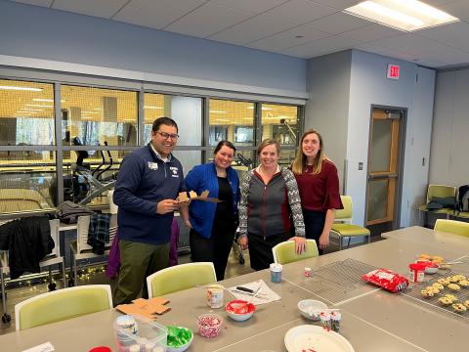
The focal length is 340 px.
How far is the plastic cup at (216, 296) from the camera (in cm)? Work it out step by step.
Endpoints: (214, 284), (214, 308)
Physical size ≈ 11.3 cm
Apparent size = 308 − 284 = 24 px
Depth = focal length × physical size ÷ apparent size = 340 × 11.3 ÷ 24 = 160.1 cm
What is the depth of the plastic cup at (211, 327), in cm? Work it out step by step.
Endpoints: (197, 325), (222, 325)
Physical size ≈ 9.8 cm
Apparent size = 222 − 197 = 25 px
Depth = focal length × physical size ÷ apparent size = 340 × 9.8 ÷ 25 = 133.3 cm
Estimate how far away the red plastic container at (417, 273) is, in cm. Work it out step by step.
Endpoints: (417, 262), (417, 282)
Physical size ≈ 11.1 cm
Apparent size = 282 − 262 = 20 px
Depth = focal length × physical size ÷ apparent size = 340 × 11.1 ÷ 20 = 188.7 cm
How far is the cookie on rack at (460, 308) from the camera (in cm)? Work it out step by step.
Endpoints: (452, 308), (467, 308)
Physical size ≈ 6.9 cm
Apparent size = 467 − 452 = 15 px
Depth = focal length × physical size ÷ apparent size = 340 × 6.9 ÷ 15 = 156.4 cm
